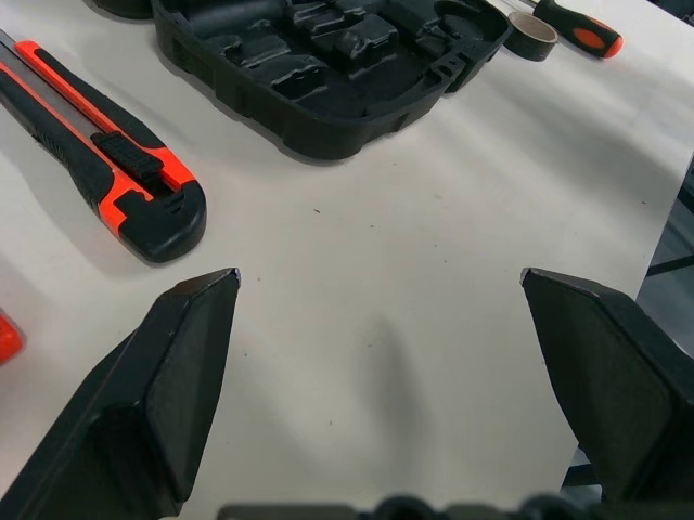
nearer item, the spot at pixel (201, 429) vs the spot at pixel (427, 156) ... spot at pixel (201, 429)
the spot at pixel (414, 303)-the spot at pixel (317, 468) closer to camera ... spot at pixel (317, 468)
camera range to the spot at pixel (644, 385) (cm) ... 6
nearest pick (the spot at pixel (69, 333), the spot at pixel (479, 216)) ... spot at pixel (69, 333)
